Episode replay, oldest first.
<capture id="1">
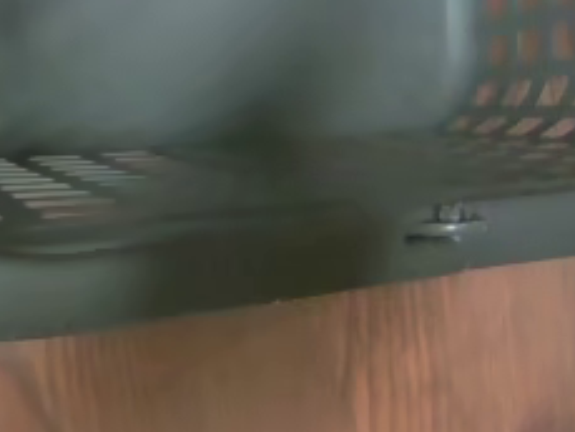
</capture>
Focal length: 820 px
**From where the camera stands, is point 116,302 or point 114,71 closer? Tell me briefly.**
Closer: point 116,302

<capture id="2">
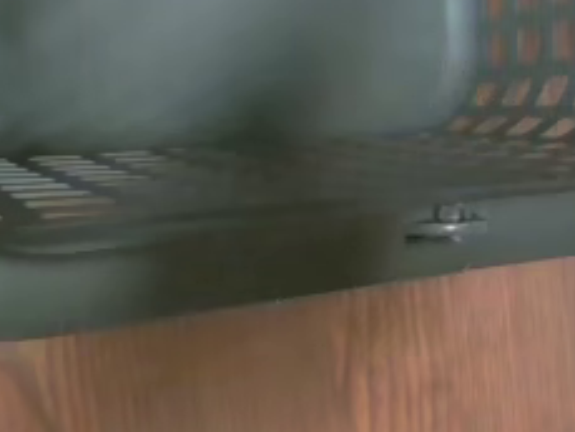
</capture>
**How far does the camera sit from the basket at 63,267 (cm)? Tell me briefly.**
That's 17.1 cm.

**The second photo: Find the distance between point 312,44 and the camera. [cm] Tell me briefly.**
I'd say 47.8 cm.

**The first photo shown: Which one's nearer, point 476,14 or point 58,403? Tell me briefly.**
It's point 58,403.

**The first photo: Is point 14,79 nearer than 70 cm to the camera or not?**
yes

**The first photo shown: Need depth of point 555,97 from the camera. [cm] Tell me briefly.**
I'd estimate 49.7 cm.

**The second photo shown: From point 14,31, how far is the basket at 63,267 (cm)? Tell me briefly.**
They're about 25.8 cm apart.

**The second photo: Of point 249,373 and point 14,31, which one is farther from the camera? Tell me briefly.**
Point 249,373.

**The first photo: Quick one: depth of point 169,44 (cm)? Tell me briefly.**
Close to 43.3 cm.

